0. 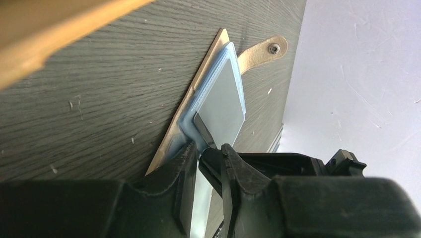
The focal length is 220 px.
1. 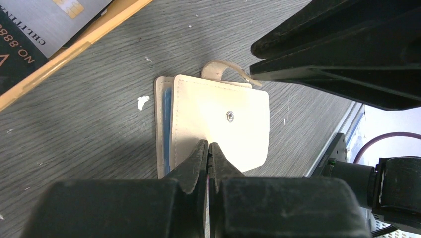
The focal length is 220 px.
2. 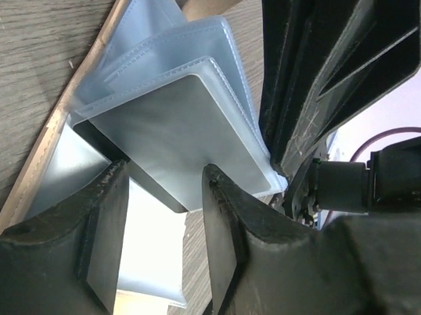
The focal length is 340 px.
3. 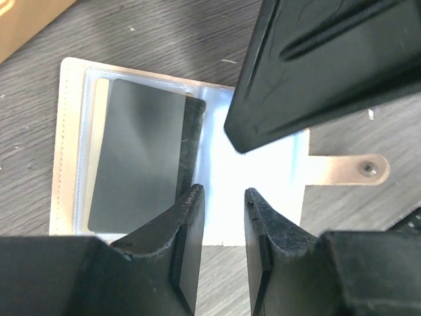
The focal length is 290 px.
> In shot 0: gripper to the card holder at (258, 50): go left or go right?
right
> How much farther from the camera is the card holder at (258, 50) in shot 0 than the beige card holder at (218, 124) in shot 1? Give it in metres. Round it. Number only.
0.04
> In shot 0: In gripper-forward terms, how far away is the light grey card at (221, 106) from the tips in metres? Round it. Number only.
0.04
